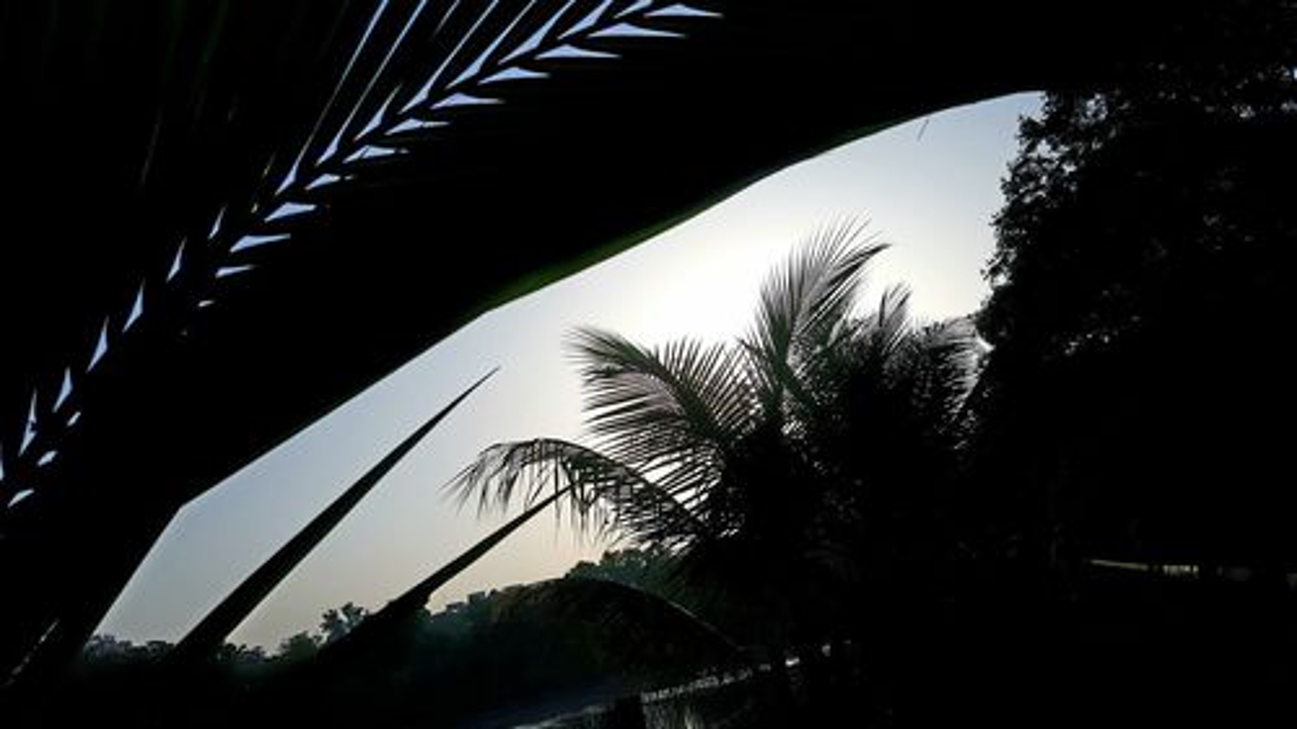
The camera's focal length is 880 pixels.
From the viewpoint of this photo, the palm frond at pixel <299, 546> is 154.5 centimeters away.
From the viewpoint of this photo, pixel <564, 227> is 163.6 centimeters away.
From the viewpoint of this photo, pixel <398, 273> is 160.5 centimeters away.
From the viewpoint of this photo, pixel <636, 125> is 163.8 centimeters away.
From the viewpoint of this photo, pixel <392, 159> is 169.9 centimeters away.
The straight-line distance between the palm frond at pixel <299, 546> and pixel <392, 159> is 74.2 centimeters.
